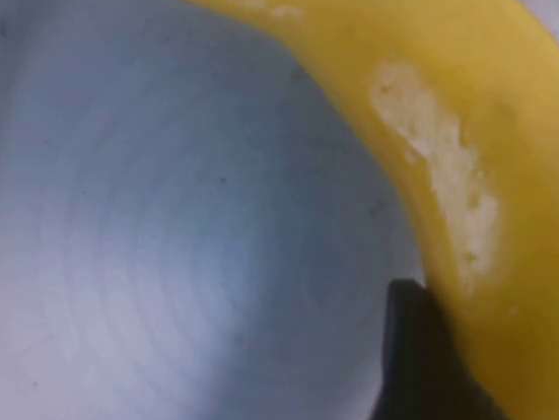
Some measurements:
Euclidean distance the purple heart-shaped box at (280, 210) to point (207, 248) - Not in this picture.
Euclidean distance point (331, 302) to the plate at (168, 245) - 3.9 cm.
